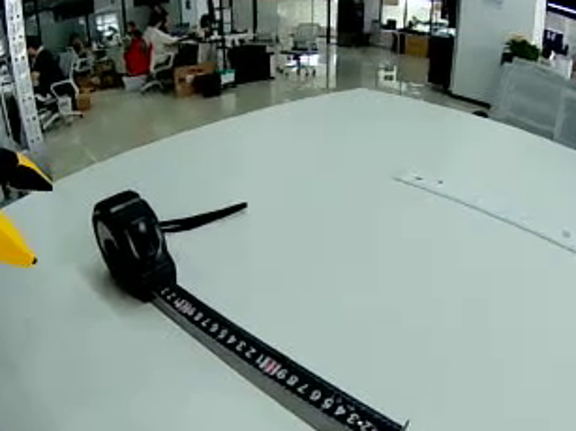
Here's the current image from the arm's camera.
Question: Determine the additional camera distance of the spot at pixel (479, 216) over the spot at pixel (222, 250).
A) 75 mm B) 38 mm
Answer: A

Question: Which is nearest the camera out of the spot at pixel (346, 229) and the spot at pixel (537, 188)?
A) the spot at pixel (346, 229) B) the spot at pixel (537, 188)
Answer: A

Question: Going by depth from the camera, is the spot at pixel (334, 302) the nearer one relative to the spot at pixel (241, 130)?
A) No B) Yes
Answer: B

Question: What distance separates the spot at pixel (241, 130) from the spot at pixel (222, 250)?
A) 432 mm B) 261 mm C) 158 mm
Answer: A

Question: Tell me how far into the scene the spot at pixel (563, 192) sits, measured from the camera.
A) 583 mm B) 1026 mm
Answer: A

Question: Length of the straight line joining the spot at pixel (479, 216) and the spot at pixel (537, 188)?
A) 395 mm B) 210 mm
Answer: B

